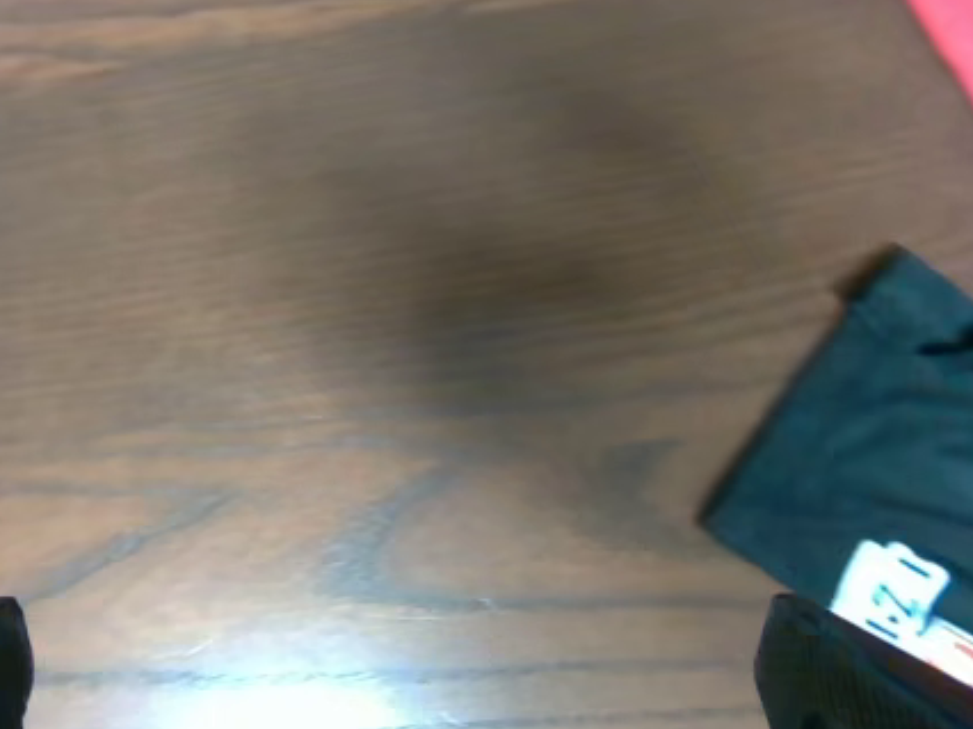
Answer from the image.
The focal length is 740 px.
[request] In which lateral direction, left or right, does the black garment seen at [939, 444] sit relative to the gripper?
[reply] right
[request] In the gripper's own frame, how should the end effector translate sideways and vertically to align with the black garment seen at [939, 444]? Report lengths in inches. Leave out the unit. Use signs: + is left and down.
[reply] [-7.4, 2.0]
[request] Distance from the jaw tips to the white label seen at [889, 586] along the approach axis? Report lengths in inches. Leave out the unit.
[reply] 4.8
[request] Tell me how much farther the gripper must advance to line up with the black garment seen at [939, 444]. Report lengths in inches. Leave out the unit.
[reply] 5.9
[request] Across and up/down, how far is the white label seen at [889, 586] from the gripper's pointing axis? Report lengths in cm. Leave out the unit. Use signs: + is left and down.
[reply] [-16.4, 9.0]
